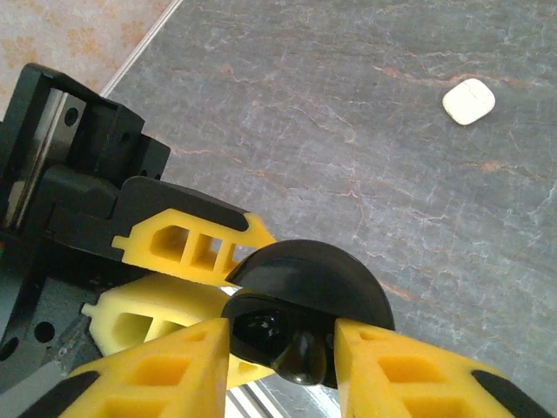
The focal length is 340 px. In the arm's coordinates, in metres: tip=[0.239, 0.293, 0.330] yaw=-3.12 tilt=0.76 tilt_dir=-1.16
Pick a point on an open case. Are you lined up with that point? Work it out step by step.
Open case: pixel (315, 277)
Going straight down, the gripper lands at: (290, 331)
Error right in the image ≈ 0.012 m
Error up in the image ≈ 0.015 m
Image right, in the arm's axes = (cos(yaw), sin(yaw)) = (cos(-3.12), sin(-3.12)) = (-1.000, -0.022)
Image up, in the arm's axes = (-sin(yaw), cos(yaw)) = (0.022, -1.000)
Move = error right × image right + error up × image up = 0.012 × (-1.000, -0.022) + 0.015 × (0.022, -1.000) = (-0.012, -0.015) m
Target = tip + move = (0.239, 0.293) + (-0.012, -0.015) = (0.227, 0.278) m
Length of the move = √((-0.012)² + (-0.015)²) = 0.019 m
Lined up (within 0.02 m)? 0.019 < 0.02, so yes
